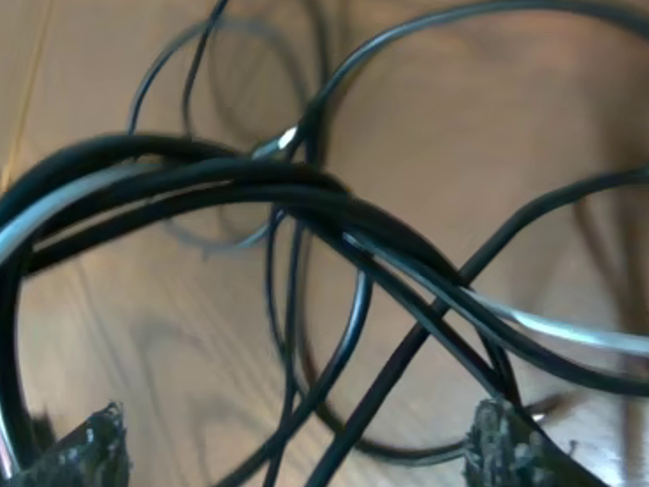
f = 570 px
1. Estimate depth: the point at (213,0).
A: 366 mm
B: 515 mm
A
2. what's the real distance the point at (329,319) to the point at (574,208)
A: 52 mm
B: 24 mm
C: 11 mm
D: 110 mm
D
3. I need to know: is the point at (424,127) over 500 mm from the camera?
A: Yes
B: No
B
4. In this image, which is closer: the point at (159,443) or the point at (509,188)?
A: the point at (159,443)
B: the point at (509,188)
B
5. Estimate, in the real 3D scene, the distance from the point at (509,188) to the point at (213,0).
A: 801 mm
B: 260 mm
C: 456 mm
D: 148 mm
B
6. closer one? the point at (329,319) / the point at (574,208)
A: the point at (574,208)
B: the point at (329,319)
A
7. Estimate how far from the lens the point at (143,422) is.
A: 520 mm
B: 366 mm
B
